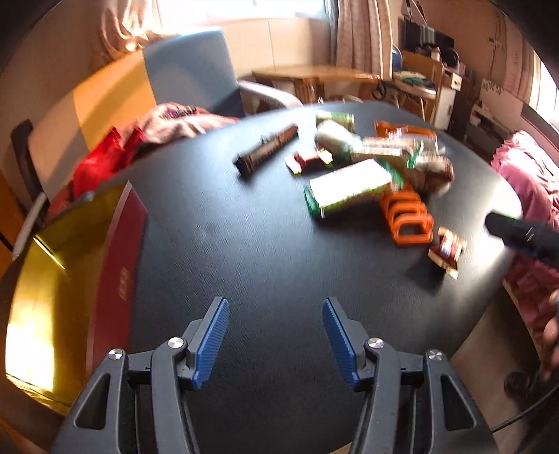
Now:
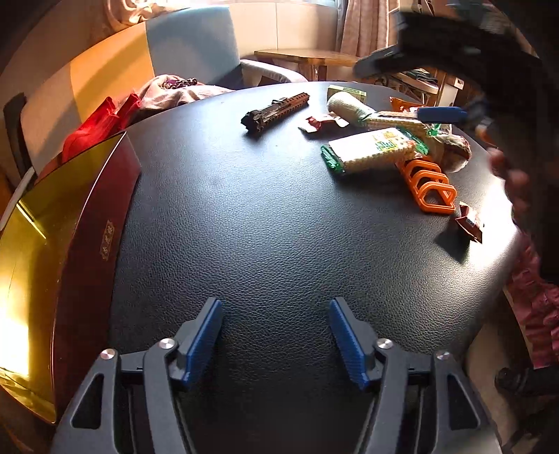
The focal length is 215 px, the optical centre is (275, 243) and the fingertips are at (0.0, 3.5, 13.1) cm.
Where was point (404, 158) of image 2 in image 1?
[383, 193]
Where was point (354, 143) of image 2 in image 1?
[334, 183]
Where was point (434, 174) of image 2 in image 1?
[410, 206]
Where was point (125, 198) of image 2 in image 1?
[136, 244]
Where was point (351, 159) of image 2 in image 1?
[327, 205]
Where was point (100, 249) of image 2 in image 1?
[118, 290]
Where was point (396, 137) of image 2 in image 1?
[373, 173]
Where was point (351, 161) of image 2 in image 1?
[326, 206]
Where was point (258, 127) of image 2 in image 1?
[247, 168]
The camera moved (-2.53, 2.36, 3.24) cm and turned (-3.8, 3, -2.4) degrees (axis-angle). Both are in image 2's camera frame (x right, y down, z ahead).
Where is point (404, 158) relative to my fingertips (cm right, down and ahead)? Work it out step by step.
Match in image 1: (383, 193)
Lens distortion: too large to triangulate
Depth ≈ 17.9 cm
Right of the camera ≈ 13.3 cm
Down from the camera ≈ -8.7 cm
From the fingertips = (right, down, depth) - fingertips = (13.3, -8.7, 17.9) - (0.0, 3.5, 13.1) = (13.3, -12.2, 4.8) cm
If I closed now, would that point be between the fingertips? no
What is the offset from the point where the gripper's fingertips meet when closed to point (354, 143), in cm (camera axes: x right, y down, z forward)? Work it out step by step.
Match in image 1: (334, 183)
Lens distortion: too large to triangulate
Depth ≈ 19.3 cm
Right of the camera ≈ 8.1 cm
Down from the camera ≈ -10.3 cm
From the fingertips = (right, down, depth) - fingertips = (8.1, -10.3, 19.3) - (0.0, 3.5, 13.1) = (8.1, -13.8, 6.2) cm
If I closed now, would that point be between the fingertips? no
